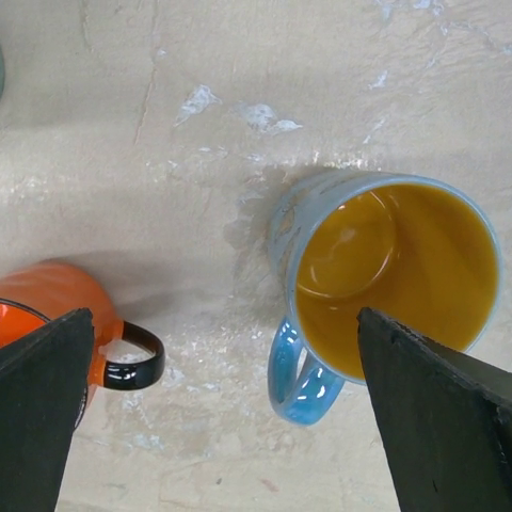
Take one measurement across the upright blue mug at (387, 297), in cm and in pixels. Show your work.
True size ≈ 8.4 cm
Opposite edges: (285, 297), (497, 297)
Size in the image = 497 - 285 = 212 px
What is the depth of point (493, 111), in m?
0.28
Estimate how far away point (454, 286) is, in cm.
20.5
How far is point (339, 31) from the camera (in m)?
0.27
